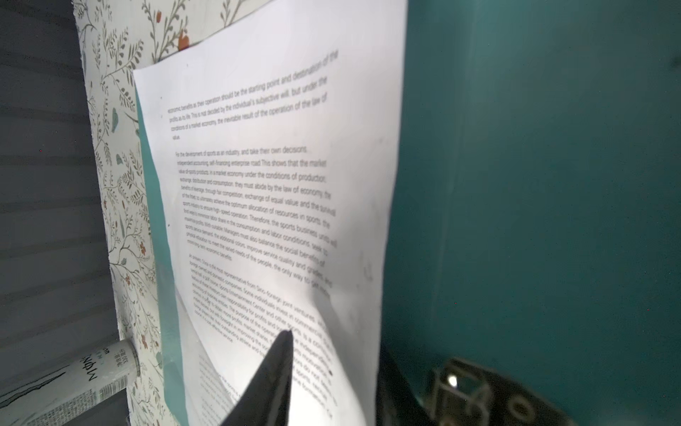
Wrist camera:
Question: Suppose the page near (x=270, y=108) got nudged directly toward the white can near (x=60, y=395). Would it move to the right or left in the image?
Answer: Left

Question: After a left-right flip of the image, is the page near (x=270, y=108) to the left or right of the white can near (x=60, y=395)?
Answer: Left

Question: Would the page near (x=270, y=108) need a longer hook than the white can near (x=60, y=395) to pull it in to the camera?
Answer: No

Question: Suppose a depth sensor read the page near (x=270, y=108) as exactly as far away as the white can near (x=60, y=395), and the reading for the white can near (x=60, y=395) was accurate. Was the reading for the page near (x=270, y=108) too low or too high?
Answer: Too high

